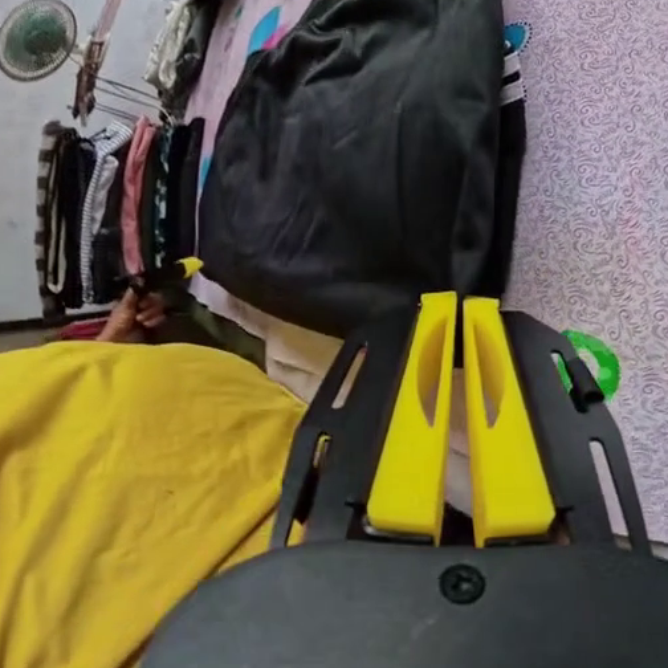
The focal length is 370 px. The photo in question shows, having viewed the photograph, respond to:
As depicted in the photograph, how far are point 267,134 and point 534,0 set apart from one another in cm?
26.1

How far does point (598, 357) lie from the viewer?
14.7 cm

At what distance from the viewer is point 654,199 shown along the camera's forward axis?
0.12 m

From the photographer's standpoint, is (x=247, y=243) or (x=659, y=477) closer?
(x=659, y=477)

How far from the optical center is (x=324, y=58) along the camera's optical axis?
246 mm

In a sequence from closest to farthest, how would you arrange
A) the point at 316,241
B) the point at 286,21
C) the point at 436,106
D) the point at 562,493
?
1. the point at 562,493
2. the point at 436,106
3. the point at 316,241
4. the point at 286,21

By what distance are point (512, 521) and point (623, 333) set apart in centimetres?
13.5

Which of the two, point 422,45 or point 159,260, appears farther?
point 159,260

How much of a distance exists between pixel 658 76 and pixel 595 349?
145 millimetres

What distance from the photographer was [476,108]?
150 mm

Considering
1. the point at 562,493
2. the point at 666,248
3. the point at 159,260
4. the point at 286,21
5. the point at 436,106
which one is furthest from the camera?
the point at 159,260

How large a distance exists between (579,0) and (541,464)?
0.789 ft

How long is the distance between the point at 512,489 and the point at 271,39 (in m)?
0.63

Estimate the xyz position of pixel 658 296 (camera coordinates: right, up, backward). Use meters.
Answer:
(0.142, 0.014, -0.120)

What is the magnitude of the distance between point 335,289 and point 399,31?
17.7 centimetres

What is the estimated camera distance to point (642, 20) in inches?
3.80

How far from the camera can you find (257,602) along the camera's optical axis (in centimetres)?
4.9

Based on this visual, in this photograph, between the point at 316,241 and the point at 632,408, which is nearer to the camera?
the point at 632,408

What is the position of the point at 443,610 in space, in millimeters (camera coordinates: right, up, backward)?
(12, -39, -43)

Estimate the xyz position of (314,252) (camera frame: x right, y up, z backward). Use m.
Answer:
(-0.015, 0.056, -0.261)

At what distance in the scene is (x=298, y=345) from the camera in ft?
1.29

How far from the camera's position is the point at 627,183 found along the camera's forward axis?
0.12 meters

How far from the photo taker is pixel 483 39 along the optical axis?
0.14m
